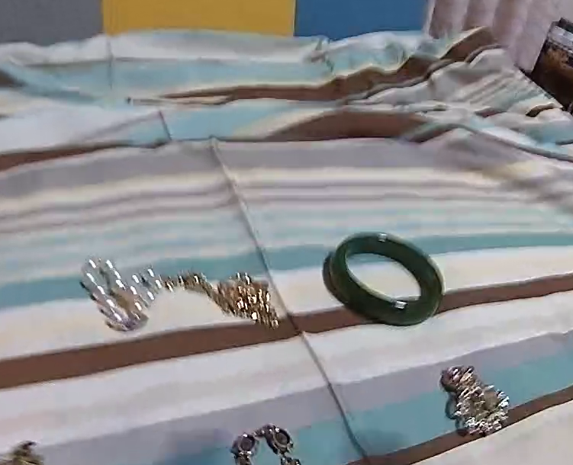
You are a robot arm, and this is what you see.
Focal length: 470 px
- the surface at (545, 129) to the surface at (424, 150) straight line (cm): 52.8
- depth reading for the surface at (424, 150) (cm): 44.2
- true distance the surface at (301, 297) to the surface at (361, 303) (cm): 3.4
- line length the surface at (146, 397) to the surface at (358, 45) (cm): 93.2
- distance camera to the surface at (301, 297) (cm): 26.2
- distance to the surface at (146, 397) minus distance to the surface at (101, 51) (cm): -53.6
